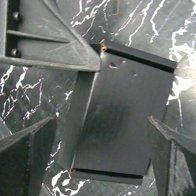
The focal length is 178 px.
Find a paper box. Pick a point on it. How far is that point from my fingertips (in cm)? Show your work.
Where the fingertips would meet: pixel (99, 120), depth ≈ 14.9 cm
Paper box: pixel (119, 110), depth ≈ 17.4 cm
Ahead = object depth - fingertip depth = 17.4 - 14.9 = 2.5 cm
Right of the fingertips ≈ 1.8 cm
Down from the fingertips ≈ -0.7 cm
Straight-line distance = √(ahead² + right² + down²) = √(2.5² + 1.8² + (-0.7)²) = 3.2 cm
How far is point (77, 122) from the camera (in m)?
0.172
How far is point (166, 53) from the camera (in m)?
0.200
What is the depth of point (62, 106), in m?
0.260
